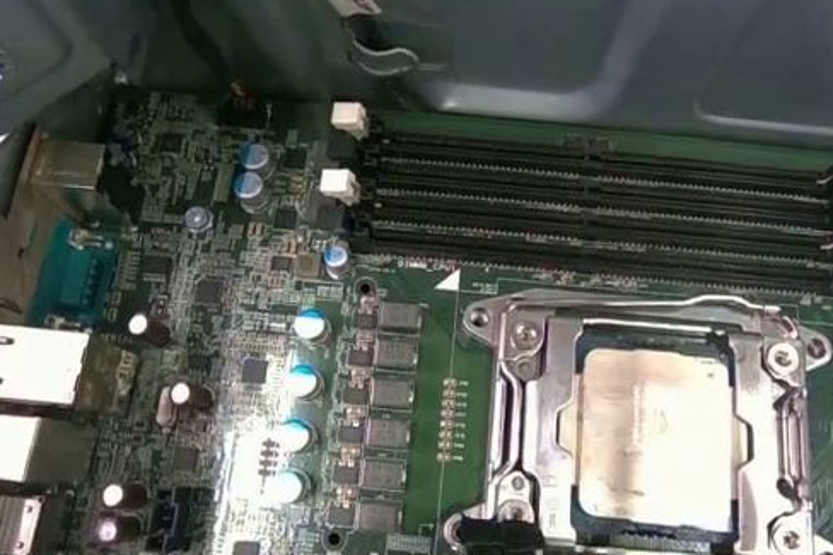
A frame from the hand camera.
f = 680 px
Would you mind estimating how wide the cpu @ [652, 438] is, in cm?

Just about 4.2 centimeters.

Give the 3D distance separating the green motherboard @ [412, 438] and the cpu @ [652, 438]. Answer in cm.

The distance is about 6.2 centimeters.

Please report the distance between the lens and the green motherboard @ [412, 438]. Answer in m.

The green motherboard @ [412, 438] sits about 0.179 meters away.

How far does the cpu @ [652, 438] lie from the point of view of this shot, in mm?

Close to 173 millimeters.

